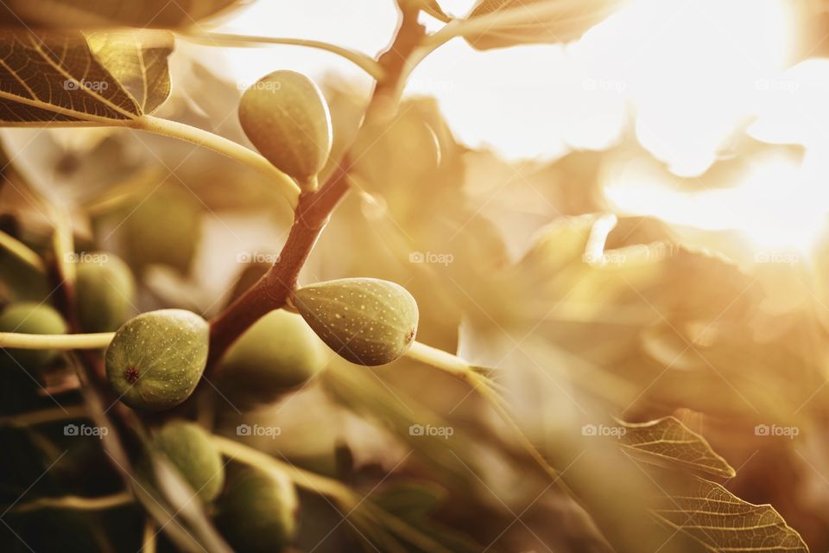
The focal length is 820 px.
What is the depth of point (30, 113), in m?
0.28
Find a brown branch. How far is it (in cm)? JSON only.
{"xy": [313, 209], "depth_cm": 26.7}
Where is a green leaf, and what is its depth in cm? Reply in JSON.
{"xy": [673, 446], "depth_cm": 28.6}
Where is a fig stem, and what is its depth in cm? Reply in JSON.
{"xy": [288, 41], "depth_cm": 28.1}
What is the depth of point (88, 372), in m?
0.33
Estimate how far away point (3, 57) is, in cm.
25.6
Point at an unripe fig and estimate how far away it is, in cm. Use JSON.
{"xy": [361, 318], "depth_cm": 25.7}
